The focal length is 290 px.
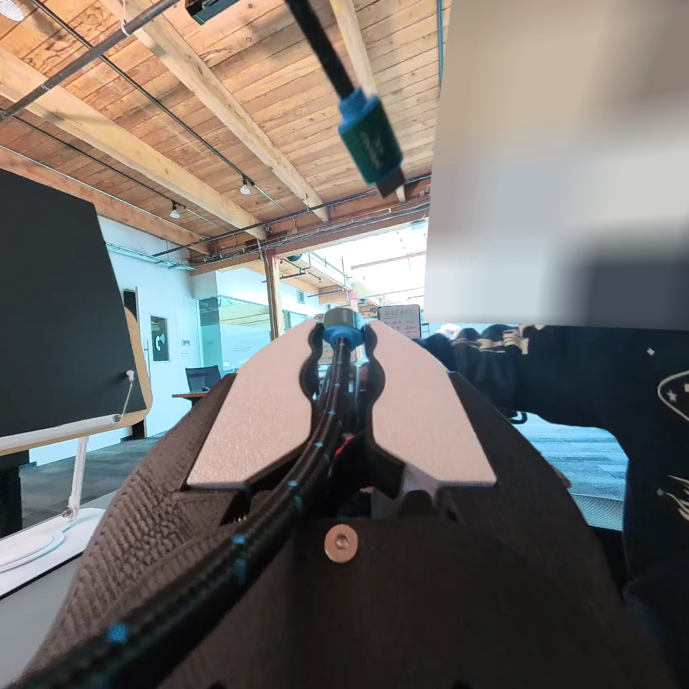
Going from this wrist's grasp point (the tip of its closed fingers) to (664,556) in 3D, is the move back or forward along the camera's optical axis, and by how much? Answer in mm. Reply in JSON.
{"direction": "forward", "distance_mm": 114}

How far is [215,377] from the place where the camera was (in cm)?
335.4

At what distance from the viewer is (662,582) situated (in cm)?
25.6

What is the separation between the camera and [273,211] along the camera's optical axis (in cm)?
482.3

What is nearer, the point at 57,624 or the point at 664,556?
the point at 57,624

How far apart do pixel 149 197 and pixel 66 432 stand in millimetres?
4919

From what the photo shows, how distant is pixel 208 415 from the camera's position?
0.079 m

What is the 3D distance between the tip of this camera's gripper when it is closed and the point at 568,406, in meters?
0.338

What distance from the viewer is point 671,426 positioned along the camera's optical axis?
24.5cm

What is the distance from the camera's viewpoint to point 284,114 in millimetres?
2954

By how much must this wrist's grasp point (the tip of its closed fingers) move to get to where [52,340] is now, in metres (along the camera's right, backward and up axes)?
(-0.441, -0.293, -0.003)

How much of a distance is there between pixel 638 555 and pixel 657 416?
143 millimetres

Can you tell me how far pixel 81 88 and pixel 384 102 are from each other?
2.720 metres

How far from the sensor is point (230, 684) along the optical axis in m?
0.036

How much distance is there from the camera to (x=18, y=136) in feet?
9.553

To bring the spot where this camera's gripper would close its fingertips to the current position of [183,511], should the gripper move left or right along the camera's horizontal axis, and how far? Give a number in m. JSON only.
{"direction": "left", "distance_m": 0.032}

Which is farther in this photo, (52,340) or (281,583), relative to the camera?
(52,340)

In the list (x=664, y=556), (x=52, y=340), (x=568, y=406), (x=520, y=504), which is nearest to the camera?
(x=520, y=504)

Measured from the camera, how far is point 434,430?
0.074m

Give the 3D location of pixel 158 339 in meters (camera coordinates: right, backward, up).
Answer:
(-3.209, -4.986, 0.090)

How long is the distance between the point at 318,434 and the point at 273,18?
10.499 feet

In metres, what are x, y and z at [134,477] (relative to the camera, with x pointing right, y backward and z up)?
(-0.046, -0.064, -0.029)

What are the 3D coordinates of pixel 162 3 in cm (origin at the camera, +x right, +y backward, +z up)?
(-101.9, -162.1, 191.4)

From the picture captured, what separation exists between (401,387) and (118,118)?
4.165 meters

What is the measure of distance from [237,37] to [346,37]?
878 mm

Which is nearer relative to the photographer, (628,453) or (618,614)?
(618,614)

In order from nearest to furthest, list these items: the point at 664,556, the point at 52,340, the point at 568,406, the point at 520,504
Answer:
the point at 520,504 → the point at 664,556 → the point at 568,406 → the point at 52,340
